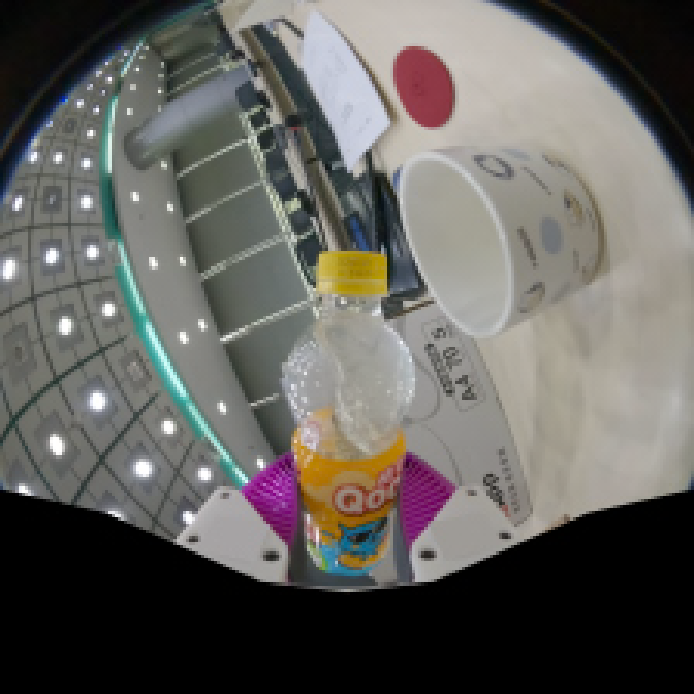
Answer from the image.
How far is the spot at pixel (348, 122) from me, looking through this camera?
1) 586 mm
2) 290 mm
2
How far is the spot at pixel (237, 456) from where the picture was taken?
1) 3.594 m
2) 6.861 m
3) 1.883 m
1
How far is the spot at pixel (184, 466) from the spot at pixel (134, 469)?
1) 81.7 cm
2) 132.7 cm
1
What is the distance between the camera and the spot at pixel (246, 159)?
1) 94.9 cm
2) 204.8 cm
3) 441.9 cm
3
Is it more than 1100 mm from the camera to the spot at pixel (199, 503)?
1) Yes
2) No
1
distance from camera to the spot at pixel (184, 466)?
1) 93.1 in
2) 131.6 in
1
